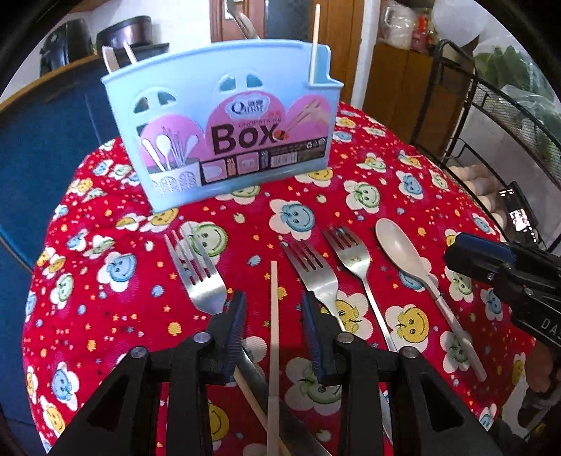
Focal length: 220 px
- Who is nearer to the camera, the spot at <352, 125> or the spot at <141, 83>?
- That would be the spot at <141, 83>.
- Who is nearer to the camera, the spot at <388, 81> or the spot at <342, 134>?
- That would be the spot at <342, 134>.
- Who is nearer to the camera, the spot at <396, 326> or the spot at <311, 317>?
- That would be the spot at <311, 317>.
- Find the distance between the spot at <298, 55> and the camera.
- Maybe 11.2cm.
